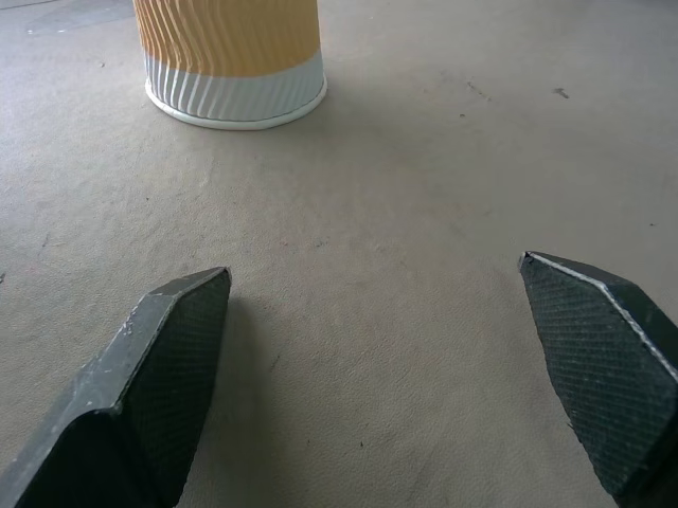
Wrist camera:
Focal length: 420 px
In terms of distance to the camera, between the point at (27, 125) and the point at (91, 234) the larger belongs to the point at (27, 125).
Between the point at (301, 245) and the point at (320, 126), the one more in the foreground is the point at (301, 245).
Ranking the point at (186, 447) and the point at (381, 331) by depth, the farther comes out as the point at (381, 331).
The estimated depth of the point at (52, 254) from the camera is 0.110 m.
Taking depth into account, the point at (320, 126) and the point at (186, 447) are 0.122 m apart.
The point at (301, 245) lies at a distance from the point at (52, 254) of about 0.067 m.
